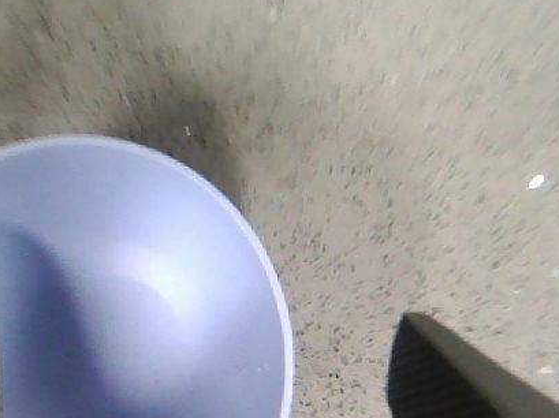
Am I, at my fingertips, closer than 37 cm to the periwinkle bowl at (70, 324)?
Yep.
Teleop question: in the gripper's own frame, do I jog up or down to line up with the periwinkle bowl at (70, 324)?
Down.
